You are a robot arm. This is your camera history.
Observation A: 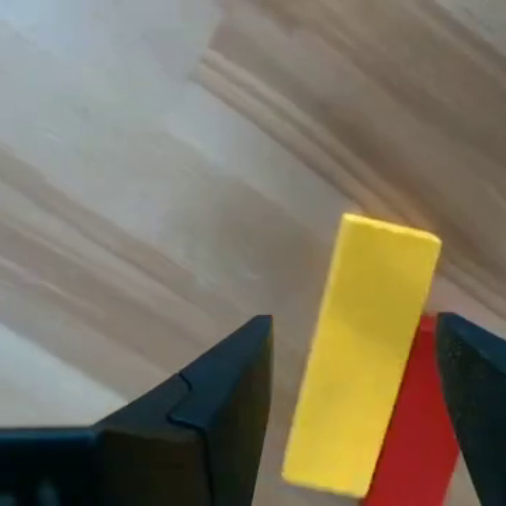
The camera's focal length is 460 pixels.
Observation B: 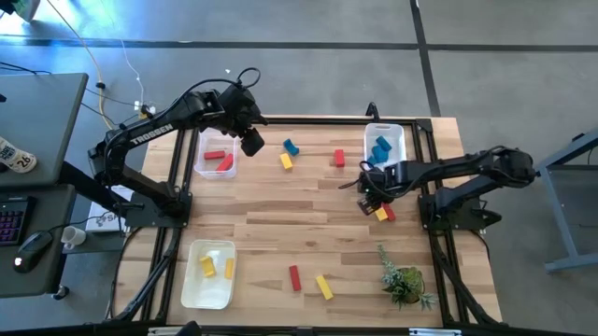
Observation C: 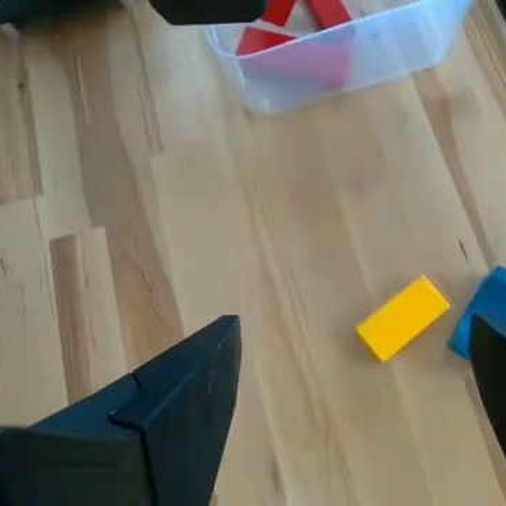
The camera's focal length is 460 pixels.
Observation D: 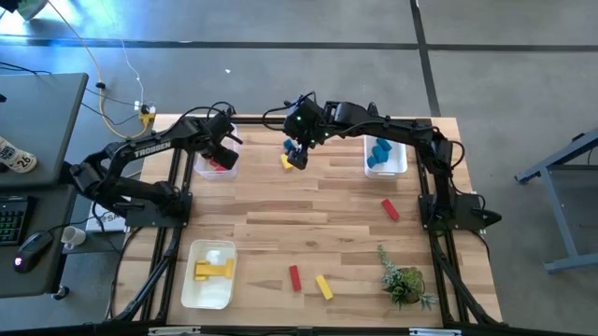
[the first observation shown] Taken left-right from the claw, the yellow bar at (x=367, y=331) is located 0.2 inches right.
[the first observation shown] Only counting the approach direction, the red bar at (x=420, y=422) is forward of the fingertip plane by 1.0 inches.
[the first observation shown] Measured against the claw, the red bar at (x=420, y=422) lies right.
